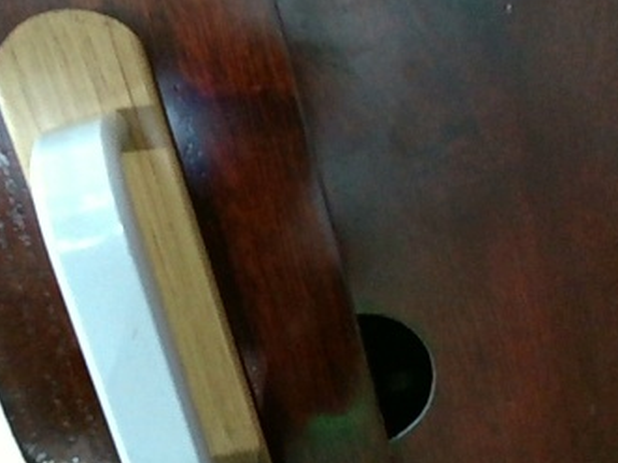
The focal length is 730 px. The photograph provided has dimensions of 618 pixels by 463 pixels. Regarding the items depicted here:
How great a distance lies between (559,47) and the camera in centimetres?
18.7

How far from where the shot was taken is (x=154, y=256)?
134mm

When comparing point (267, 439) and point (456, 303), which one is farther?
point (456, 303)

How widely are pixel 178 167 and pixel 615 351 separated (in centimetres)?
14.2

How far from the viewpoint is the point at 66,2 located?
13.2 centimetres

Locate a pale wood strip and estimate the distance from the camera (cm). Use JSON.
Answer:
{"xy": [174, 271], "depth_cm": 13.5}

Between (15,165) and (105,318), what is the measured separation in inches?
1.68

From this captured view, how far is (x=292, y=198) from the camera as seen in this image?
145 millimetres

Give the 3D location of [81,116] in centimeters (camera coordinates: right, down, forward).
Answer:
(-4.2, -2.1, 13.0)

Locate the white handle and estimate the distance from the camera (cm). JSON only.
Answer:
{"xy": [137, 379], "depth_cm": 11.8}

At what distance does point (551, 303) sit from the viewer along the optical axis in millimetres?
205

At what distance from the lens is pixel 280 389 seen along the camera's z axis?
0.15m

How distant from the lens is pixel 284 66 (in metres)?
0.14

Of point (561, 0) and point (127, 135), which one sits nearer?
point (127, 135)

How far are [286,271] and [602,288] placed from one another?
0.338 feet

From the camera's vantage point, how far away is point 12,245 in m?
0.14

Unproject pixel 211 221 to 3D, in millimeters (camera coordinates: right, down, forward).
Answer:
(-20, -2, 144)

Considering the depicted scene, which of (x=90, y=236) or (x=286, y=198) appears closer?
(x=90, y=236)

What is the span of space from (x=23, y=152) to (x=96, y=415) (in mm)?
59
